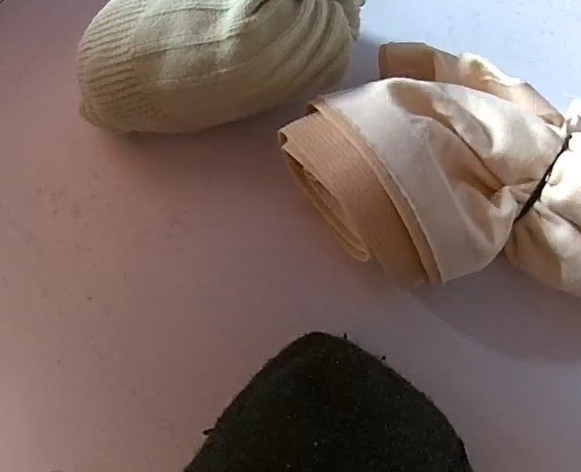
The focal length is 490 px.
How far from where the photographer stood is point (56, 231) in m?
0.187

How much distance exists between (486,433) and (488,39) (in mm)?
160

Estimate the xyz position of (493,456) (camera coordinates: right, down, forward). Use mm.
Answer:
(70, 74, 145)

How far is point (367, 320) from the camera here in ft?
0.531

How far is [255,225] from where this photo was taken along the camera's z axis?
175mm

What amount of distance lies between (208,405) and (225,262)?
51 millimetres

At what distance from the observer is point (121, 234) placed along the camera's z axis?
18.1 cm

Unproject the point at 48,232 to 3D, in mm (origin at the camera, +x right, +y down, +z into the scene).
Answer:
(-101, -7, 187)

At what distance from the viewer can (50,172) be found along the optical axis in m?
0.194

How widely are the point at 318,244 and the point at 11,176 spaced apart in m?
0.145

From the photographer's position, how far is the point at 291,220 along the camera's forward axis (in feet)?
0.569

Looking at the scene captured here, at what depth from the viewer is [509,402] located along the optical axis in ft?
0.489

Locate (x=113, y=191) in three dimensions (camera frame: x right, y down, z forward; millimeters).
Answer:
(-70, -21, 186)

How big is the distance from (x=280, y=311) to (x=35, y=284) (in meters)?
0.105

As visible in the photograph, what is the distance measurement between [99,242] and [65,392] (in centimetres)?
6.0

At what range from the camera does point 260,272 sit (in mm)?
171

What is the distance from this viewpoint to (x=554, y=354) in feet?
0.495

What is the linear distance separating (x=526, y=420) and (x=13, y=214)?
0.226 meters
